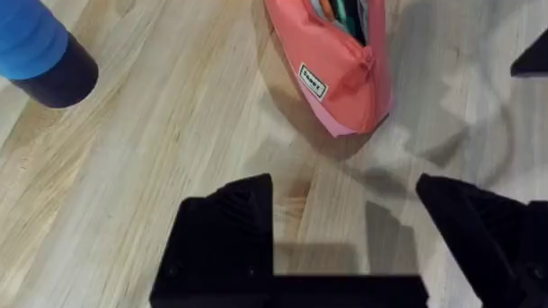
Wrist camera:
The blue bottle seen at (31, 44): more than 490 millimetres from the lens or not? nope
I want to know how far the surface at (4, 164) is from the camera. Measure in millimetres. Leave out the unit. 331
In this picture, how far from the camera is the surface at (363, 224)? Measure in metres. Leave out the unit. 0.310
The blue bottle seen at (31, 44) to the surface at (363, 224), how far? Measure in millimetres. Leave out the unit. 333
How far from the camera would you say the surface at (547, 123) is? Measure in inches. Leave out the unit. 13.6
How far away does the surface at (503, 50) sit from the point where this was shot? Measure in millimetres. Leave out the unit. 375
